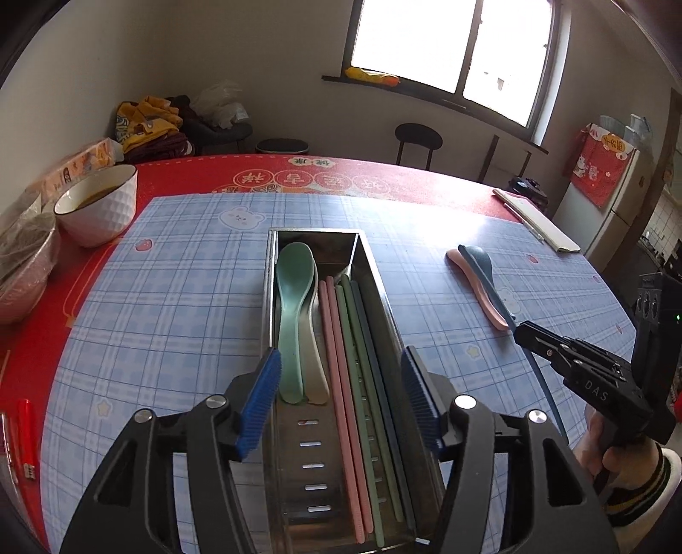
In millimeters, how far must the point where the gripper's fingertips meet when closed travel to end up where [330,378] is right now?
67

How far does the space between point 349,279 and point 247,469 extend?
0.649ft

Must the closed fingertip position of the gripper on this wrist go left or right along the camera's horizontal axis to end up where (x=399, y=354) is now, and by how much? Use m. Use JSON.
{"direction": "right", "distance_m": 0.041}

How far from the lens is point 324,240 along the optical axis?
0.858ft

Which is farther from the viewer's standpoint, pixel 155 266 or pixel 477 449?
pixel 155 266

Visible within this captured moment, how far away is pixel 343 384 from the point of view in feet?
0.609

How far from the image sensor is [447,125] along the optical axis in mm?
1129

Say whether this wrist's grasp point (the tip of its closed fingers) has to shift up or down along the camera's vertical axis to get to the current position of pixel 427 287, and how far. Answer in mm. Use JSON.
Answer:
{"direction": "up", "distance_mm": 31}

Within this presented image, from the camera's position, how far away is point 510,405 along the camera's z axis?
184 millimetres

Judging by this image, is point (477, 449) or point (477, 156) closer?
point (477, 449)

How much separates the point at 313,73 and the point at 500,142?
44.72 inches

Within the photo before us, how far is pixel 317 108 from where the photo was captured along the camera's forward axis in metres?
1.013

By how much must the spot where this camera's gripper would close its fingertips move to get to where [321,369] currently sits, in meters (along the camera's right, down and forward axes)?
(-0.012, 0.025, 0.045)

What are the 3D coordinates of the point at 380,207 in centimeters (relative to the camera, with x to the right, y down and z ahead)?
(6.6, -12.0, 40.0)

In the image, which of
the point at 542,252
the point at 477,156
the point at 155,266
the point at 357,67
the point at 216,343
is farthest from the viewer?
the point at 477,156

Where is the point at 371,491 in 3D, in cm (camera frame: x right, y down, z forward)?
(2.1, 13.4, 13.0)

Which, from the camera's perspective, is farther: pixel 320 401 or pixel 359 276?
pixel 359 276

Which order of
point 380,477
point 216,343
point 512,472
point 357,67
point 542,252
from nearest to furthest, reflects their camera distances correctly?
point 512,472 → point 380,477 → point 216,343 → point 542,252 → point 357,67

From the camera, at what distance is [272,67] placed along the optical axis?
84.1 cm

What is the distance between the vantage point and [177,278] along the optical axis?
0.769ft

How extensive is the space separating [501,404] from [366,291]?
16.7 cm

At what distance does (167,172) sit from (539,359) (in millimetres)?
686

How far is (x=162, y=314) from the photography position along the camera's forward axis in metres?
0.201

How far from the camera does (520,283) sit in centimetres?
31.9

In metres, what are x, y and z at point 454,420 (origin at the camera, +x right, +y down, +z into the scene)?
(0.036, 0.043, 0.068)

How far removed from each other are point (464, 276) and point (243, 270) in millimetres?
262

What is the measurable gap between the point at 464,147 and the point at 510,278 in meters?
1.273
